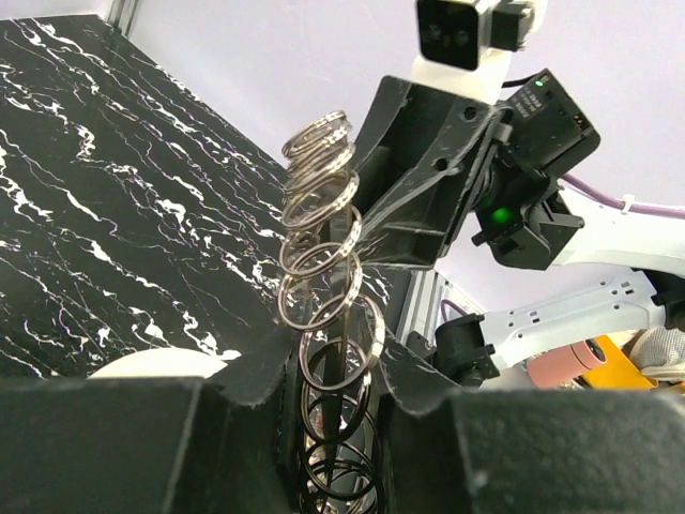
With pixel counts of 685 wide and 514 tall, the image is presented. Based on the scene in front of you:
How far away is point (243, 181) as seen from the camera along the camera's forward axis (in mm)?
683

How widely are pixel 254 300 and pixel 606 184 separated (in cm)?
60.9

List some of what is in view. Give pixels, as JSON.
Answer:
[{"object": "small rings", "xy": [320, 315]}]

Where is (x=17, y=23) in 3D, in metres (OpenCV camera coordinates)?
(-0.467, -0.340, 0.593)

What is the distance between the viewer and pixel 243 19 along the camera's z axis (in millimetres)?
709

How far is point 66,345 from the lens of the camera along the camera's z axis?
38.6 centimetres

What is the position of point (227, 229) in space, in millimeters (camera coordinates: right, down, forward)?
(-167, -45, 598)

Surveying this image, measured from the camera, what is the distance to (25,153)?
478 millimetres

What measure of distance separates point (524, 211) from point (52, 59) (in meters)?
0.668

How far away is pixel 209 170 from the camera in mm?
649

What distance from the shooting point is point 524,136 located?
0.292m

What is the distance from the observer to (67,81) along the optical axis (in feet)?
1.914

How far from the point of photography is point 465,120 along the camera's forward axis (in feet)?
0.745

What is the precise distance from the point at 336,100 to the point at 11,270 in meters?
0.547

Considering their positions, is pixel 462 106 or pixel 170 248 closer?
pixel 462 106

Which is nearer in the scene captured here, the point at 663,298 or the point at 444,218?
the point at 444,218

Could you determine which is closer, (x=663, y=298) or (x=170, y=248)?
(x=663, y=298)

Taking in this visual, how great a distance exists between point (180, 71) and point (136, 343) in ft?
1.819
